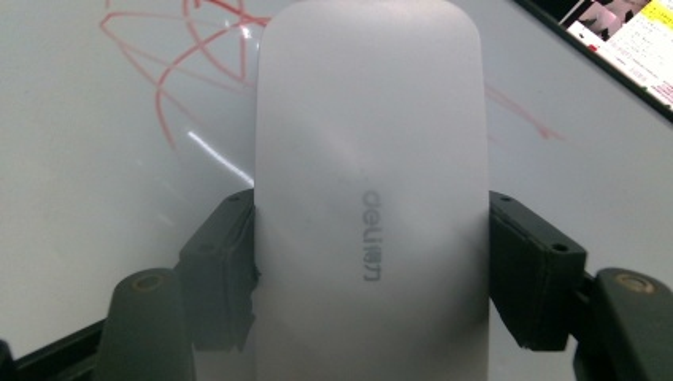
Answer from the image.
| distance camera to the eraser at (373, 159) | 8.7 centimetres. |
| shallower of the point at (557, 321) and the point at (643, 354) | The point at (643, 354). |
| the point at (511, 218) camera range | 8.0 centimetres. |
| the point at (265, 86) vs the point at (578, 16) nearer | The point at (265, 86). |
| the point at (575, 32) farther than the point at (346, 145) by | 120.2 centimetres. |
